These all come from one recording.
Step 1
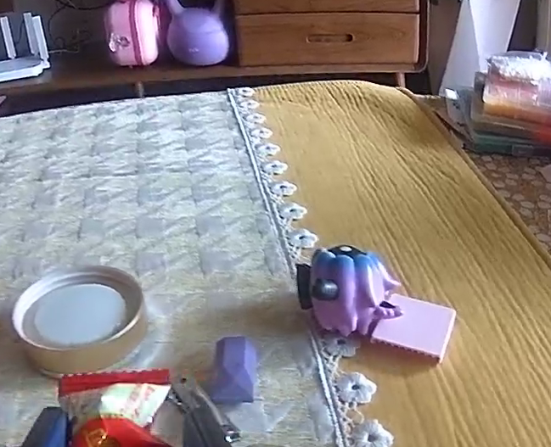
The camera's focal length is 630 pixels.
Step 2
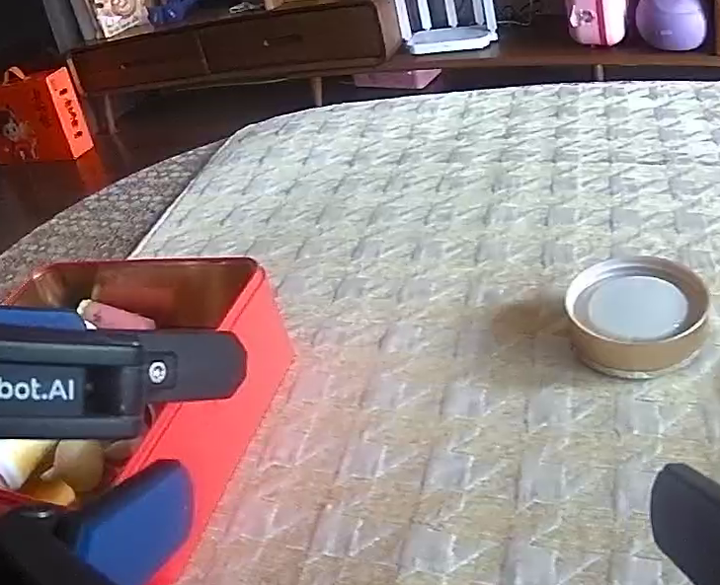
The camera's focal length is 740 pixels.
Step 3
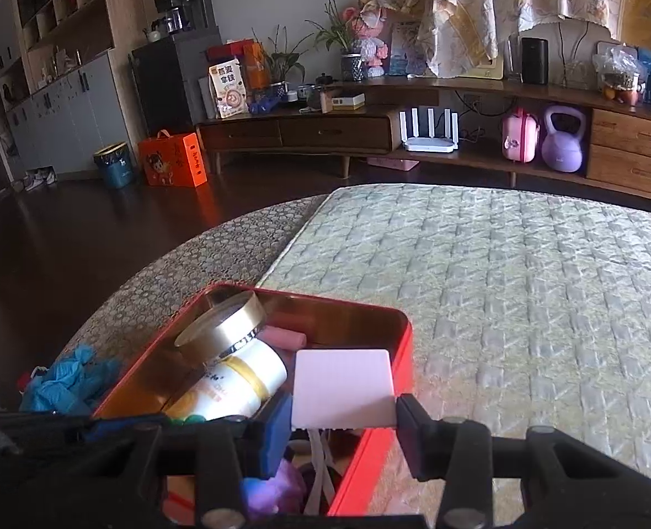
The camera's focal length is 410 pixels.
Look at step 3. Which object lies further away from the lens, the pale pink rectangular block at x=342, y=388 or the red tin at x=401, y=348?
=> The more distant is the red tin.
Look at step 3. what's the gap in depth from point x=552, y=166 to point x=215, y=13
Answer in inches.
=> Roughly 27.2 inches.
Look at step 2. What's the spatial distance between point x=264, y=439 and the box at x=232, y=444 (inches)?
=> Somewhere around 0.9 inches.
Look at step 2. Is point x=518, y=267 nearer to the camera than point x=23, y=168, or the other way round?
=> It's point x=518, y=267.
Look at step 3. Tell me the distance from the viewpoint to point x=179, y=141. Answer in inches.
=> It's about 83.0 inches away.
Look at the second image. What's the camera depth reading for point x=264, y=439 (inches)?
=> Close to 14.7 inches.
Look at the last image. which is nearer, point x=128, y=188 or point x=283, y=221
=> Pretty sure it's point x=283, y=221.
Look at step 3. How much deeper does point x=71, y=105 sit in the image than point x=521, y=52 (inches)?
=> Approximately 48.2 inches.
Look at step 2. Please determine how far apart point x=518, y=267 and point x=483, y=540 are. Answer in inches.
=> Around 7.8 inches.
